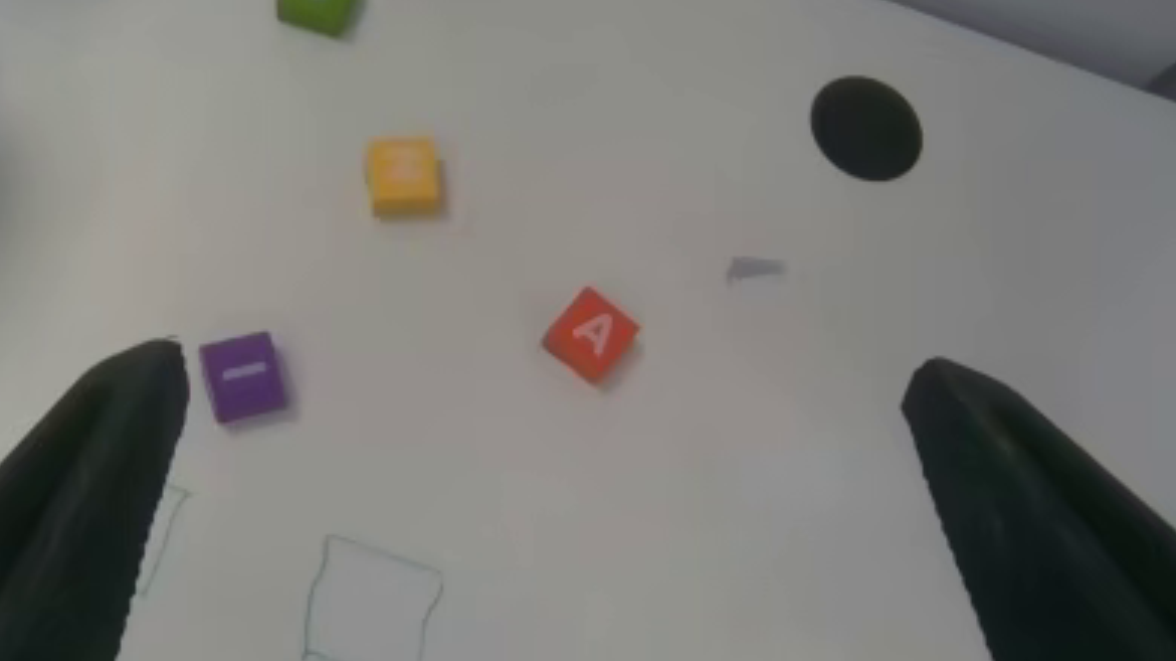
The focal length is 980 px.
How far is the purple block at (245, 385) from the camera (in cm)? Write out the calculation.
Physical size ≈ 3.2 cm
Endpoints: (234, 338), (252, 414)
Size in the image = √((252 − 234)² + (414 − 338)²) = 78 px
Depth = focal length × physical size ÷ size in the image = 980 × 3.2 ÷ 78 = 40.2 cm
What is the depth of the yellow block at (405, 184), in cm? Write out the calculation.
Physical size ≈ 3.3 cm
Endpoints: (405, 140), (405, 215)
Size in the image = 215 − 140 = 75 px
Depth = focal length × physical size ÷ size in the image = 980 × 3.3 ÷ 75 = 43.1 cm
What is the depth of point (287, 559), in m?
0.39
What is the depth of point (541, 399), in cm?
42.7
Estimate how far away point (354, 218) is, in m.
0.44
